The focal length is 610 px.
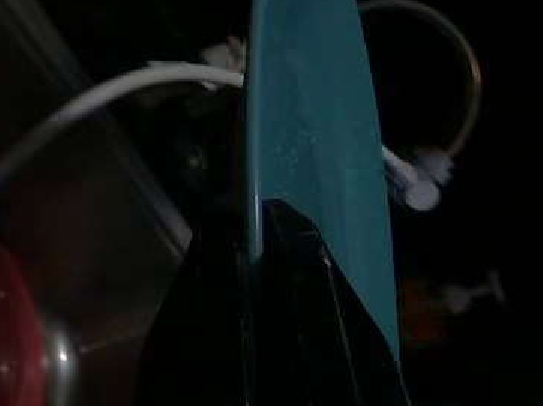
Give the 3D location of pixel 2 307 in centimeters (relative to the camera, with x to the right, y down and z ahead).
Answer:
(-23.8, 9.3, 53.0)

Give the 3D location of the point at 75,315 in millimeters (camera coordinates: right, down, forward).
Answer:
(-191, 110, 594)

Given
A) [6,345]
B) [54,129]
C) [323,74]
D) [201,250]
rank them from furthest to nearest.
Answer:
[6,345], [54,129], [323,74], [201,250]

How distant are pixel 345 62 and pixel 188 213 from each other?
1.146ft

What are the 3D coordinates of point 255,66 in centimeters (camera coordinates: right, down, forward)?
(-0.3, -2.4, 10.7)

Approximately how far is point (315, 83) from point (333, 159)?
0.03 metres

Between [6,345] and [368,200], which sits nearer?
[368,200]

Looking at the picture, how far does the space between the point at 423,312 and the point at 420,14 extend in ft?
1.02

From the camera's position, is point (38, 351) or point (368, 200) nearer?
point (368, 200)

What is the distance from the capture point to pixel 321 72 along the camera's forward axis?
0.740 ft

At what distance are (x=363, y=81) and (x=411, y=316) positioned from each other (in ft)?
1.53

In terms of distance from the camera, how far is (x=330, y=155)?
0.24m

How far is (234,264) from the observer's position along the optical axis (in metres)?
0.09

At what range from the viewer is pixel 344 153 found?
246mm

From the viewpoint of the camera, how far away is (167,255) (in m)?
0.55

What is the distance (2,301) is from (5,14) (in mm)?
267

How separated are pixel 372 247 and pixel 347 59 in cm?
7.9

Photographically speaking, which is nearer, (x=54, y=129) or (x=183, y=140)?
(x=54, y=129)

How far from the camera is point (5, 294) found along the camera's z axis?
536 millimetres

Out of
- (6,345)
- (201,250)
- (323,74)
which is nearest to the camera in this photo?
(201,250)

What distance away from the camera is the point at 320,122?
230 millimetres

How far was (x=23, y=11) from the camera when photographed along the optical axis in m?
0.39

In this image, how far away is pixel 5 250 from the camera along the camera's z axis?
54.0 centimetres
